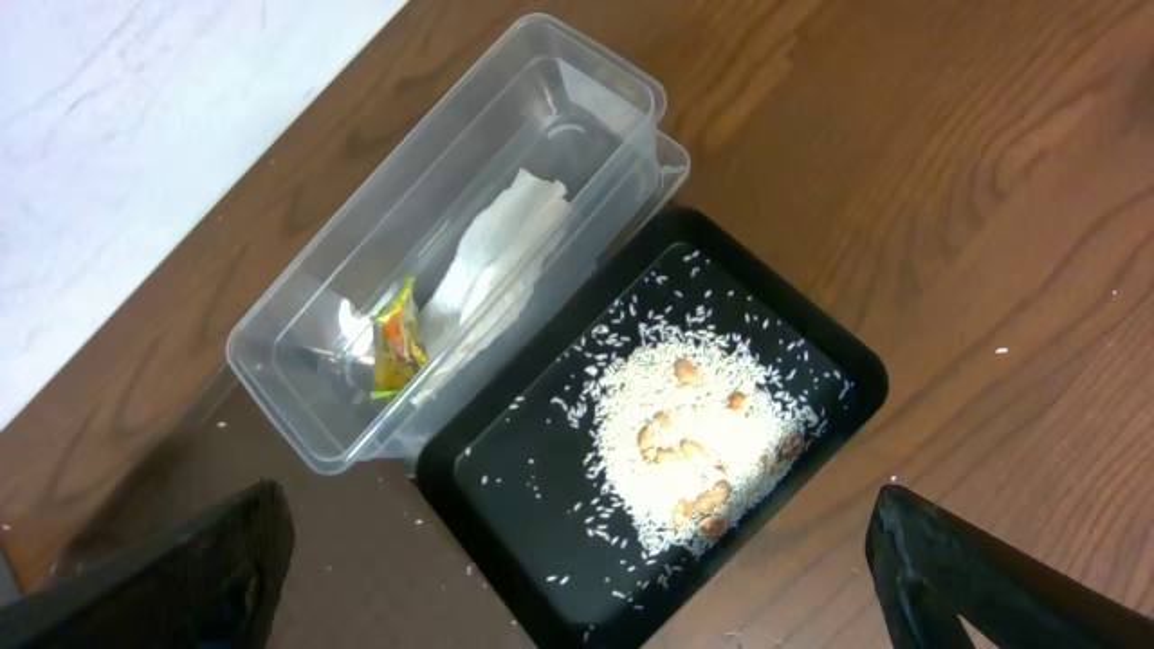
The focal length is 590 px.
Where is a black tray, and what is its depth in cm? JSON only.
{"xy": [511, 516], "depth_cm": 41.4}
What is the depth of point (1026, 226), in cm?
38.3
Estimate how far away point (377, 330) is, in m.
0.452
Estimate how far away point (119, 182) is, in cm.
49.4
